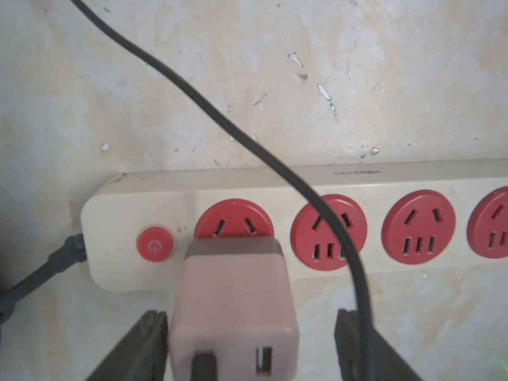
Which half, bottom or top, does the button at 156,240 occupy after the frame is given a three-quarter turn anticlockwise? top
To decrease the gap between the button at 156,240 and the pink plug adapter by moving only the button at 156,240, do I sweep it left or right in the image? right
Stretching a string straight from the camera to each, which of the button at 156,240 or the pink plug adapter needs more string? the button
